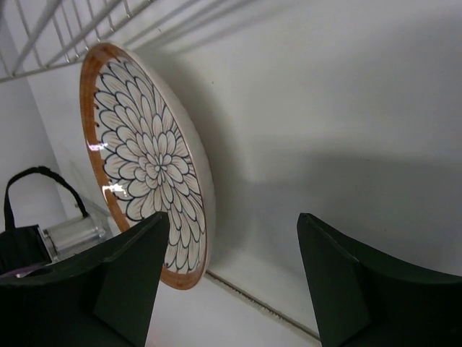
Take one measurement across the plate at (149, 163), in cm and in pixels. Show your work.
True size ≈ 18.5 cm
Opposite edges: (101, 43), (197, 282)
Size in the image = √((197 − 101)² + (282 − 43)²) = 258 px
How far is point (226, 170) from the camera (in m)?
0.198
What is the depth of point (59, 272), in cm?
7.1
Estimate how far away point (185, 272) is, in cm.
23.9
